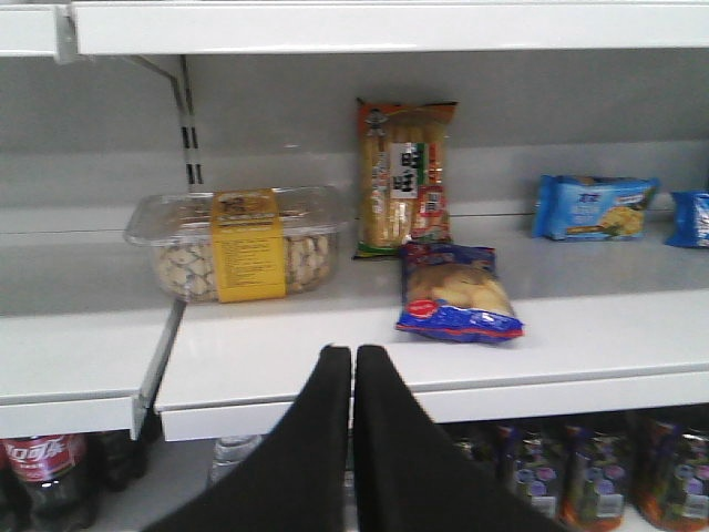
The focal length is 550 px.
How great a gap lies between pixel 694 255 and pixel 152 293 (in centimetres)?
68.4

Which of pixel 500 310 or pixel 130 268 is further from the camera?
pixel 130 268

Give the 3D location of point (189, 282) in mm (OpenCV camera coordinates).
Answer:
(-175, 35, 589)

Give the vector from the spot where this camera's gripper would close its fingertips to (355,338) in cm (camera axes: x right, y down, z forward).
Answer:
(0.1, 5.8, 42.0)

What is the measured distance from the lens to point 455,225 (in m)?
0.805

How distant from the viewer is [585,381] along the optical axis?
1.602ft

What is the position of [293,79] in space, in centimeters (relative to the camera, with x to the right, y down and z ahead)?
(-7.9, -22.2, 71.5)

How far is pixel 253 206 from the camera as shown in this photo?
0.618m

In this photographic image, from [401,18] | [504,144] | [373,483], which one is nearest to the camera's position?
[373,483]

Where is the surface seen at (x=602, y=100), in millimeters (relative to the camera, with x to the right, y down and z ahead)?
(348, -209, 772)

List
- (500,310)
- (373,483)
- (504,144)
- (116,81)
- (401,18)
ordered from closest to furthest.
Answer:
(373,483), (401,18), (500,310), (116,81), (504,144)

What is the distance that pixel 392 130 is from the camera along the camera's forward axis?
710 mm

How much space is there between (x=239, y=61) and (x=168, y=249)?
0.272 m

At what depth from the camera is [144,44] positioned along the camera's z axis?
1.095 feet

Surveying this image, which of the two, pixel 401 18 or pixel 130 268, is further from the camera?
pixel 130 268

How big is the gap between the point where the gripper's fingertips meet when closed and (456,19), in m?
0.302

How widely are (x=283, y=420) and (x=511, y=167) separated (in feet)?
2.506

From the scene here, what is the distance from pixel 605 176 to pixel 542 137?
12.0 centimetres

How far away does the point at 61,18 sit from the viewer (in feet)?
1.147

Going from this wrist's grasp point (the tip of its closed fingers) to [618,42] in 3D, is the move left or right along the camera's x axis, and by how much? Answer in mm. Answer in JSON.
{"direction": "right", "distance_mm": 179}

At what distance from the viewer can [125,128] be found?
0.719 m

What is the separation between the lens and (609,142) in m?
0.796

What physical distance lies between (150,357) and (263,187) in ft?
1.049

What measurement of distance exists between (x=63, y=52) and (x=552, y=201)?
60.2cm

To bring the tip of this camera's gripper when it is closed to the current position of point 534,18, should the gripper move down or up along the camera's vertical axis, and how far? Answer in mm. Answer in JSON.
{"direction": "up", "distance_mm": 183}

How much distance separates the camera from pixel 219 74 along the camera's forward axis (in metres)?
0.701

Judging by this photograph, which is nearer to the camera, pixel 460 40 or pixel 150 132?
pixel 460 40
